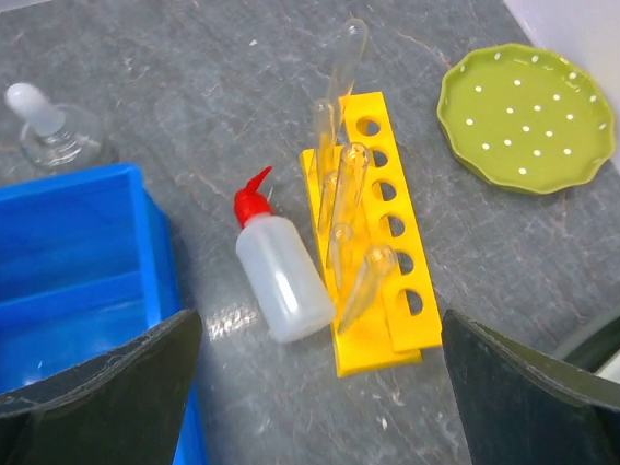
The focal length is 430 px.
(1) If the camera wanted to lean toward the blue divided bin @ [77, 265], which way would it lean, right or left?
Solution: Left
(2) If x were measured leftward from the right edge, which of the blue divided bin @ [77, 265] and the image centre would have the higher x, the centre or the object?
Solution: The object
